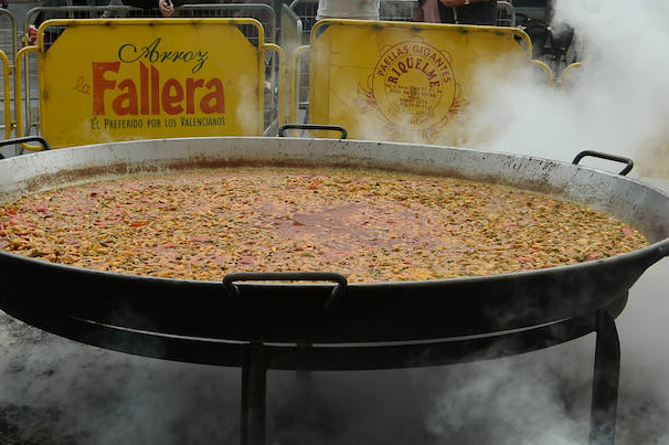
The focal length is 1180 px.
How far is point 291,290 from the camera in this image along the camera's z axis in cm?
349

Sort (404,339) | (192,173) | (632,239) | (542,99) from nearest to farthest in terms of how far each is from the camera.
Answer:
1. (404,339)
2. (632,239)
3. (192,173)
4. (542,99)

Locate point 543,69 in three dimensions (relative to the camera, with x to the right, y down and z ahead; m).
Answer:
(1.72, -1.26, 10.00)

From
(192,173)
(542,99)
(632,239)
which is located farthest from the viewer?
(542,99)

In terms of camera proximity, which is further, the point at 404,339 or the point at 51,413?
the point at 51,413

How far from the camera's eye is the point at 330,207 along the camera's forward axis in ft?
17.3

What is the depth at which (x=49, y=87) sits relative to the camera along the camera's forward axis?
903cm

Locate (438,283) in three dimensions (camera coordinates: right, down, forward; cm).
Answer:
(31, 18, 353)

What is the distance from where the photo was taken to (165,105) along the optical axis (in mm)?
9389

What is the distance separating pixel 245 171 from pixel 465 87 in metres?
4.13

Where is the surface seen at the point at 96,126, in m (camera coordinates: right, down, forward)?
(-1.86, -0.75, 9.18)

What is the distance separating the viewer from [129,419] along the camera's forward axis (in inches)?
189

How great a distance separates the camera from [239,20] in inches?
376

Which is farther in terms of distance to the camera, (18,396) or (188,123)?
(188,123)

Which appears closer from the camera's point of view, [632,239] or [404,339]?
[404,339]

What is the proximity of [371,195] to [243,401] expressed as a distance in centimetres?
197

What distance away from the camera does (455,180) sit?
5.81 metres

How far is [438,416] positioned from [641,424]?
33.2 inches

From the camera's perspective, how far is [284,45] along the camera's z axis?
11.9 meters

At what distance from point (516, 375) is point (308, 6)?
9584 millimetres

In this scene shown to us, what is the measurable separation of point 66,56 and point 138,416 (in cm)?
484

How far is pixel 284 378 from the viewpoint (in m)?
5.39

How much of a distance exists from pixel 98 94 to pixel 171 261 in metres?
5.23
